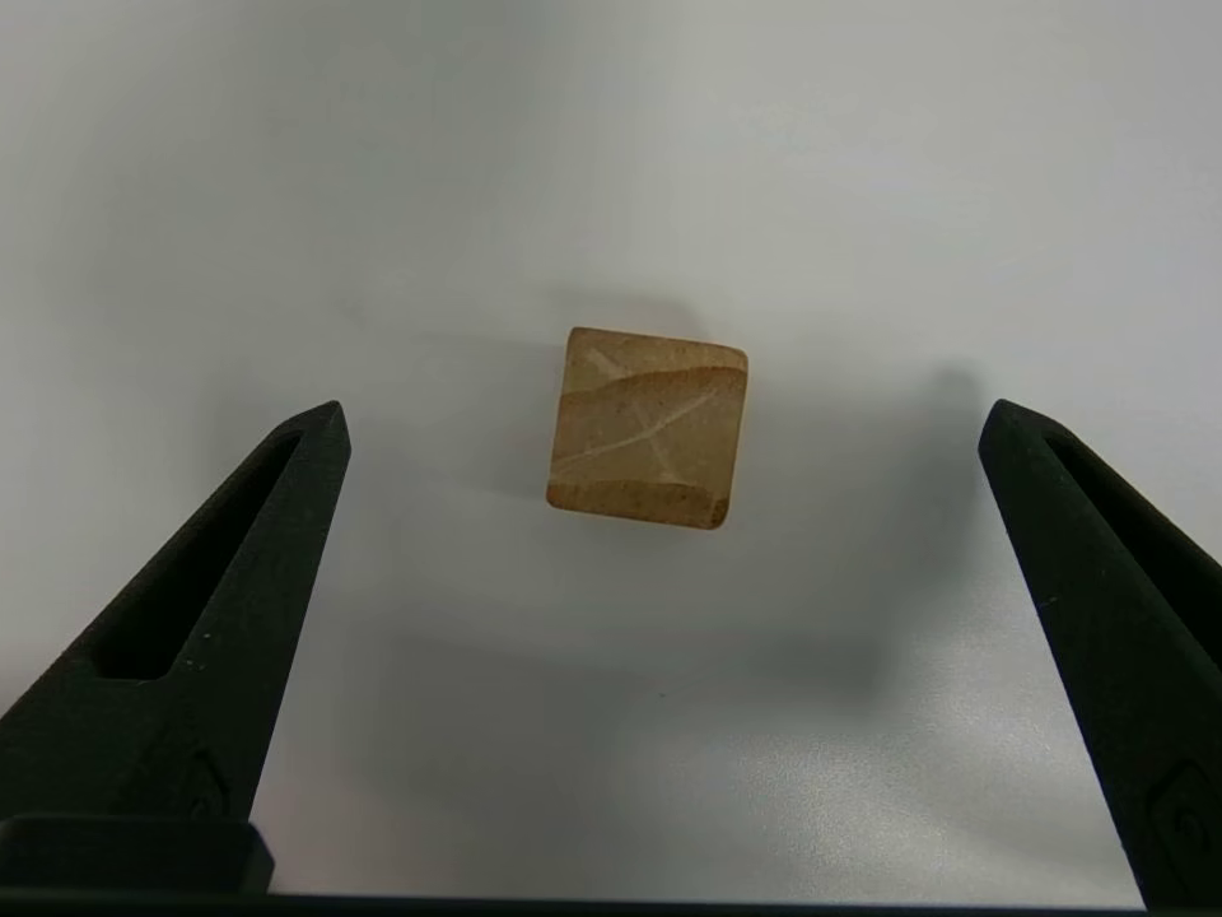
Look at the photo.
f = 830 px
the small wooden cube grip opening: 0.024 metres.
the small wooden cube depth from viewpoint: 0.110 metres.
